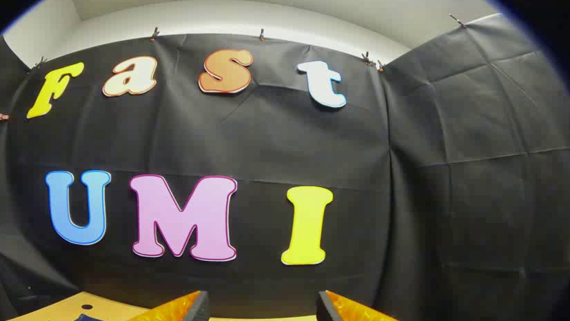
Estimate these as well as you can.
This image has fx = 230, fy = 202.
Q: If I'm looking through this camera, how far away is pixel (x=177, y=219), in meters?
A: 0.575 meters
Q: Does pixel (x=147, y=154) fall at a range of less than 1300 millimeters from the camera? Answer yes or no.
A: yes
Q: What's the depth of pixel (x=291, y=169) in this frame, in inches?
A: 26.5 inches
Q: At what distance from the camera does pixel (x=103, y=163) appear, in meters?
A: 0.551 meters
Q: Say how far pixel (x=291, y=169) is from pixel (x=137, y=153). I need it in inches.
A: 19.5 inches
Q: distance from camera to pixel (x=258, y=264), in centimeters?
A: 60.7 centimeters
